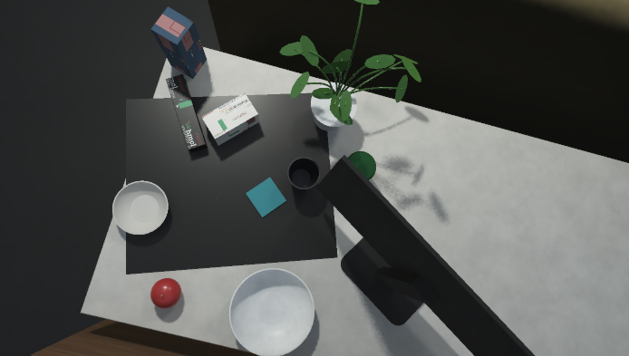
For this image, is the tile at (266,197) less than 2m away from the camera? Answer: Yes.
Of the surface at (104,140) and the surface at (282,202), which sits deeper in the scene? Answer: surface at (104,140)
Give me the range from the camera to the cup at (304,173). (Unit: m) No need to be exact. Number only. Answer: 1.07
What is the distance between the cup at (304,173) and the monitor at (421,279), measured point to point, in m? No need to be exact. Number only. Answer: 0.42
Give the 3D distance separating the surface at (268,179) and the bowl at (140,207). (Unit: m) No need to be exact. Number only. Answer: 0.32
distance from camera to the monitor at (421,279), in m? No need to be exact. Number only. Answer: 0.78
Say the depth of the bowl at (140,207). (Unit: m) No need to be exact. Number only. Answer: 1.01
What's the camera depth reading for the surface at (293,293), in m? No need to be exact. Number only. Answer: 1.01
